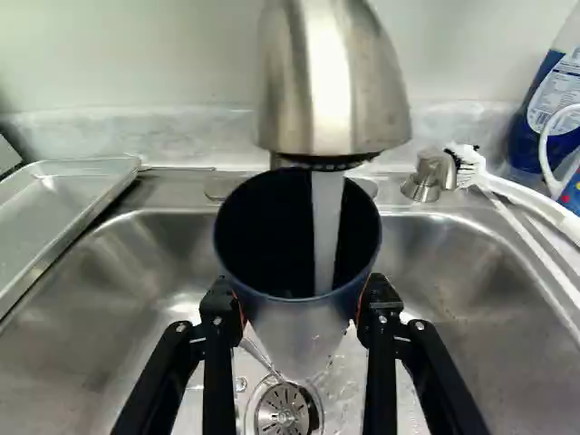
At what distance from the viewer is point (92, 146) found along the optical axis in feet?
1.24

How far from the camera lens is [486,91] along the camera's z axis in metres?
0.32

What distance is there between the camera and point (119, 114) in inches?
13.67

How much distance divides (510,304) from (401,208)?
0.16 metres

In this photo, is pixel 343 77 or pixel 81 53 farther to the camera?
pixel 81 53

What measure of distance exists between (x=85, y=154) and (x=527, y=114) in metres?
0.71

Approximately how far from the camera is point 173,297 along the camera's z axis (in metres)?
0.39

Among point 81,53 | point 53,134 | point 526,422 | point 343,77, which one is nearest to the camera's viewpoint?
point 343,77

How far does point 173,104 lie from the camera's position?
34.8 centimetres

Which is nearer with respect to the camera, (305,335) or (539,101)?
(305,335)

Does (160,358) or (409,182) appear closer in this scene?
(160,358)

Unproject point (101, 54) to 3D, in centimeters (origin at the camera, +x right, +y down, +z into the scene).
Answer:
(-28.9, -25.0, 30.6)

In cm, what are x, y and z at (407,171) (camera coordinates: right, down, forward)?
(18.4, -9.0, 36.3)

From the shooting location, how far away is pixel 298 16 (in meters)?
0.07

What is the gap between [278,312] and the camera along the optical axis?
0.09 meters

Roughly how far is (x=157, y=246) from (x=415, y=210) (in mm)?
380

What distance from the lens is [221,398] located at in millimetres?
86

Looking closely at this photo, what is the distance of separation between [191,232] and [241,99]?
8.75 inches

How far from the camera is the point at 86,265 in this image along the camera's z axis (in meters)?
0.27

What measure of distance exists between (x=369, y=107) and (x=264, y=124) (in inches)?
1.25

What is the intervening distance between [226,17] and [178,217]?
0.891 feet

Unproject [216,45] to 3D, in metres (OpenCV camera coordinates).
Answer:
(-0.114, -0.249, 0.297)

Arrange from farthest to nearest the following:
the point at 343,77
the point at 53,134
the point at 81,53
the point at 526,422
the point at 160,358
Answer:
1. the point at 53,134
2. the point at 81,53
3. the point at 526,422
4. the point at 160,358
5. the point at 343,77
